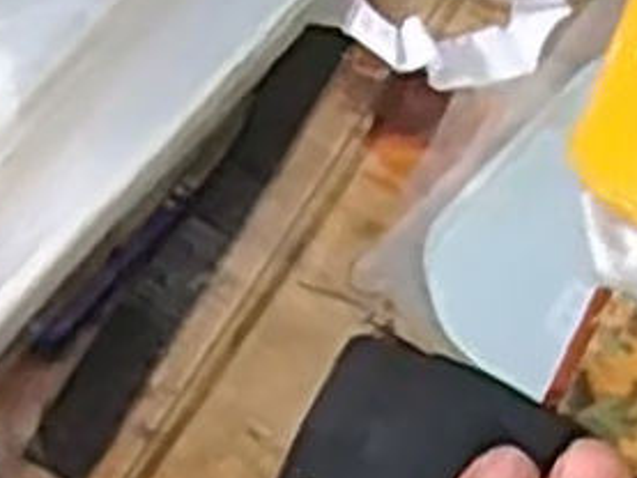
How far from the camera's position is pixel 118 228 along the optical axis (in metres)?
0.56

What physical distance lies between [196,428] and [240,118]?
0.11 metres

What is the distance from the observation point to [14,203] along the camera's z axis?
21.93 inches

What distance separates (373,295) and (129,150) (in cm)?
9.7

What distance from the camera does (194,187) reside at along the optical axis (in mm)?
576

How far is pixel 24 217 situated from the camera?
1.818 feet

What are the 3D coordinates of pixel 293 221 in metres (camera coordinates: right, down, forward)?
(-0.009, -0.006, 0.580)

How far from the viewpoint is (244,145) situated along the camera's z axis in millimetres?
586

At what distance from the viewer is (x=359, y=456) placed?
1.308 ft

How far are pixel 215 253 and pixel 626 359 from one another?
0.23 m

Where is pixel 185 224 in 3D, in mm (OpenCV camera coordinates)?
(-46, -5, 576)

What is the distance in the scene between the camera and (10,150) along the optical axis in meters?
0.57

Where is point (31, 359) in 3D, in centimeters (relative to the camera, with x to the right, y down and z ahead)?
(-9.4, 4.0, 54.4)

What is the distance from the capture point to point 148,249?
0.57 metres

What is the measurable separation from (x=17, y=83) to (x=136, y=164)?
5.3 cm

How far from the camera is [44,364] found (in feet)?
1.80
